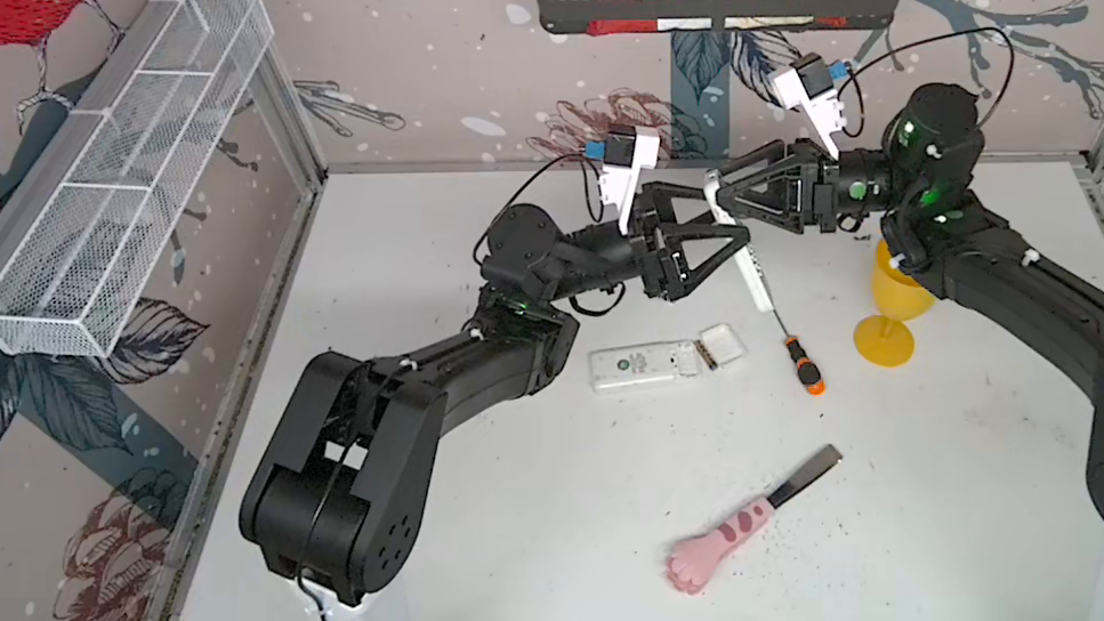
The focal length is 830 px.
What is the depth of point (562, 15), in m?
0.941
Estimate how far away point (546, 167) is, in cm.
64.9
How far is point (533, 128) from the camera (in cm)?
123.3
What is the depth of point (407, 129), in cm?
123.5
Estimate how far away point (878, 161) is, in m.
0.737
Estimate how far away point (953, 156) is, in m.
0.661
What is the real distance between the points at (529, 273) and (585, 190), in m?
0.140
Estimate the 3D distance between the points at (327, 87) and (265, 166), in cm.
13.9
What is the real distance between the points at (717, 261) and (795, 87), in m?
0.164
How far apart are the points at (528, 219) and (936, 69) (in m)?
0.730
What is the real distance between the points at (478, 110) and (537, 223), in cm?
57.6
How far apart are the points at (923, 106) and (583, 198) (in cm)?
31.5
